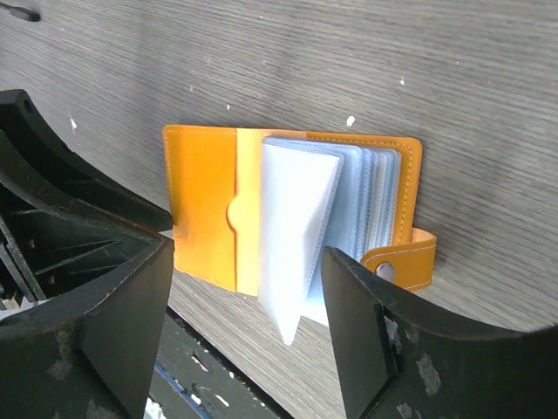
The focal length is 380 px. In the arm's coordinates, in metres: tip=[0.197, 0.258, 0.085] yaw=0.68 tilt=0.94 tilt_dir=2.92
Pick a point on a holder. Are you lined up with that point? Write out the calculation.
Holder: pixel (201, 202)
Going straight down, the gripper lands at: (302, 232)
Error right in the image ≈ -0.088 m
Error up in the image ≈ 0.003 m
Image right, in the arm's axes = (cos(yaw), sin(yaw)) = (cos(0.68), sin(0.68)) = (0.778, 0.629)
Image up, in the arm's axes = (-sin(yaw), cos(yaw)) = (-0.629, 0.778)
Move = error right × image right + error up × image up = -0.088 × (0.778, 0.629) + 0.003 × (-0.629, 0.778) = (-0.070, -0.053) m
Target = tip + move = (0.197, 0.258) + (-0.070, -0.053) = (0.127, 0.205) m
Distance to move = √((-0.070)² + (-0.053)²) = 0.088 m
Lined up (within 0.02 m)? 0.088 ≥ 0.02, so no
